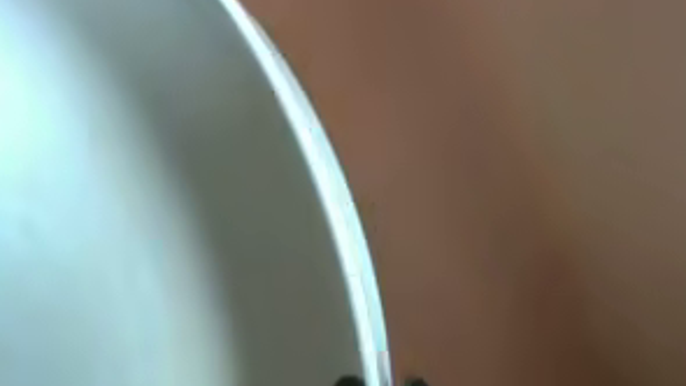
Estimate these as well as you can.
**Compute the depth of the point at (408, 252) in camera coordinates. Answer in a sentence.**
Its depth is about 445 millimeters.

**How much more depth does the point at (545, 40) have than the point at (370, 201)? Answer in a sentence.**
That's about 89 millimeters.

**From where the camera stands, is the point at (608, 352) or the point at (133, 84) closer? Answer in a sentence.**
The closer one is the point at (133, 84).

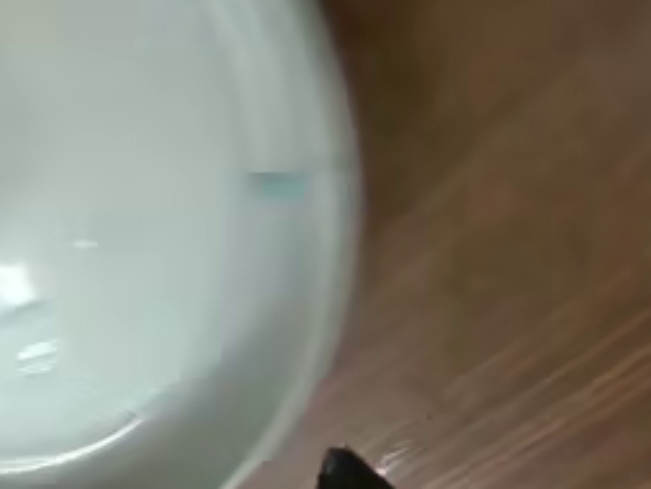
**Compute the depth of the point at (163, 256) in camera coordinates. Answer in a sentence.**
Its depth is about 167 millimeters.

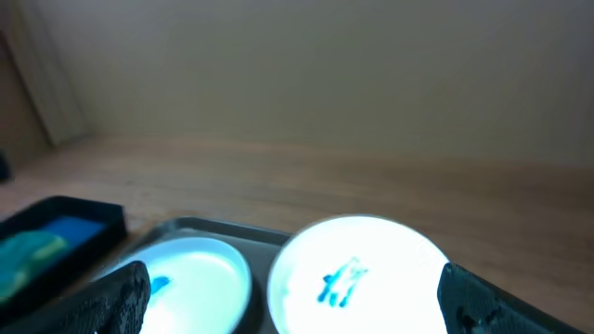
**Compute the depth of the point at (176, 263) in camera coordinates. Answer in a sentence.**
Its depth is about 381 millimeters.

